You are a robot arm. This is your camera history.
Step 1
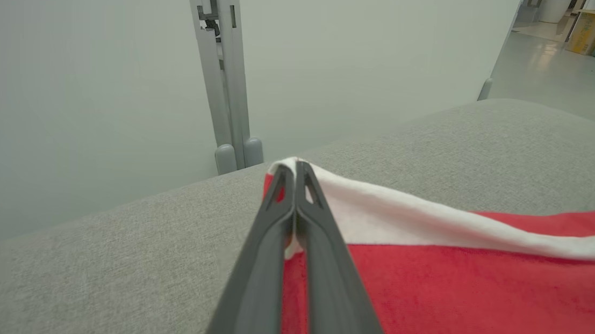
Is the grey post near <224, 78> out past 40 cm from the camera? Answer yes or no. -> yes
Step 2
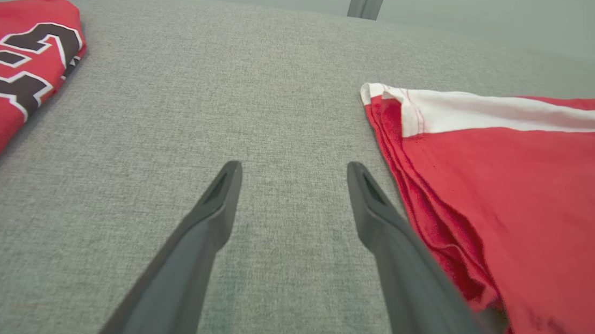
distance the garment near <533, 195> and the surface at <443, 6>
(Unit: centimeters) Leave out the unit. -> 63.4
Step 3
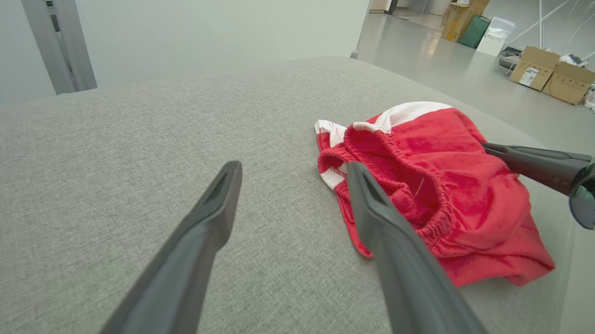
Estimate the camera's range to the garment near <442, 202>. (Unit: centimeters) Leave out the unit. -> 18.8
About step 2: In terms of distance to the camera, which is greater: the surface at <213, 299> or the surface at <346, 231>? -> surface at <346, 231>
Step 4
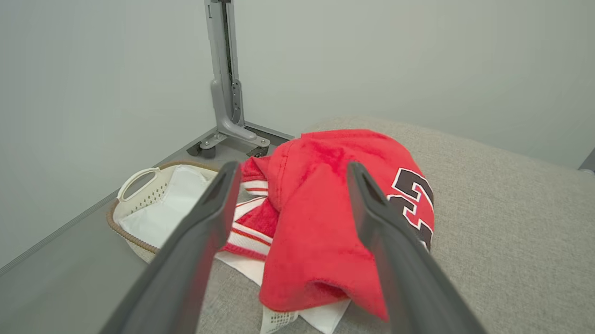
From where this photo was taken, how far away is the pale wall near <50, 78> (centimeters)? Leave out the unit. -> 44.6
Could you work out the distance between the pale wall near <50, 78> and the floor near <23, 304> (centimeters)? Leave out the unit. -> 41.8
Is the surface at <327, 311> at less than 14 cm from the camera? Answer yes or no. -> no
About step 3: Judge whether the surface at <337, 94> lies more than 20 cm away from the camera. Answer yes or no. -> yes
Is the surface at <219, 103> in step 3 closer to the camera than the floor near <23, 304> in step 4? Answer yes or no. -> yes
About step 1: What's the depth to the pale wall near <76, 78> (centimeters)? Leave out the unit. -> 36.2
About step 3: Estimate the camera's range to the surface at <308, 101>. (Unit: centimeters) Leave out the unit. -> 34.0
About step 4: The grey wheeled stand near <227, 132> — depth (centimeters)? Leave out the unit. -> 92.9
